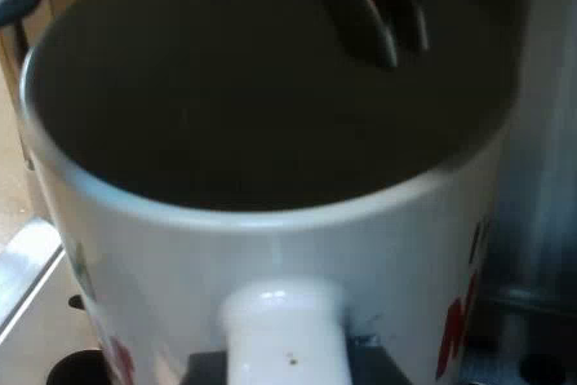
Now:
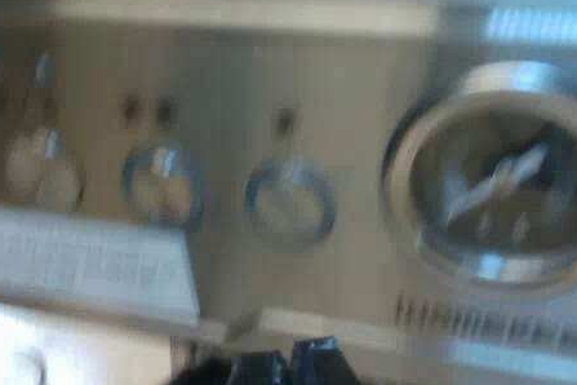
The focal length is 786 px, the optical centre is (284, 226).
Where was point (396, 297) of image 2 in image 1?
out of view
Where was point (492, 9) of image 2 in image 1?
out of view
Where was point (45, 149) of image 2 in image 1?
out of view
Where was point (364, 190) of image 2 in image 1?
out of view
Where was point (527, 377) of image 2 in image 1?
out of view
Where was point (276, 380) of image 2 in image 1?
on the gripper
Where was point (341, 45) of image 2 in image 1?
out of view
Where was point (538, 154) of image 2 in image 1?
out of view
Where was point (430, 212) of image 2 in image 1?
out of view
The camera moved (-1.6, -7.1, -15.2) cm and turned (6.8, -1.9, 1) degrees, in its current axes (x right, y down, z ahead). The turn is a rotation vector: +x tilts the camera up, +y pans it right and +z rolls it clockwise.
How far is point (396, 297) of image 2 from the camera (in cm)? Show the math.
Same point in image 1: out of view, so can't triangulate
Depth by eye ≈ 17.7 cm
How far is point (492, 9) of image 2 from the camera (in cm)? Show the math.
Same point in image 1: out of view, so can't triangulate
Depth by eye ≈ 13.7 cm
